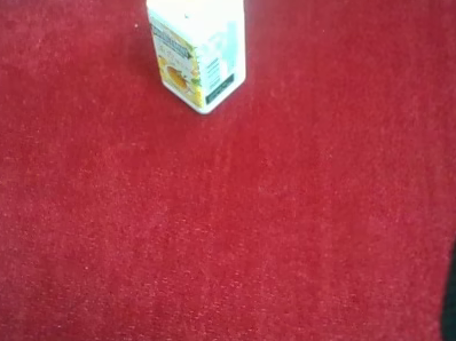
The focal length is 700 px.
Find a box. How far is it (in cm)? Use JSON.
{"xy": [194, 7], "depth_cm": 37.8}
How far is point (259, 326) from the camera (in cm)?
36.2
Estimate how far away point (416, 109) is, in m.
0.424
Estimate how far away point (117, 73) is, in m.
0.456
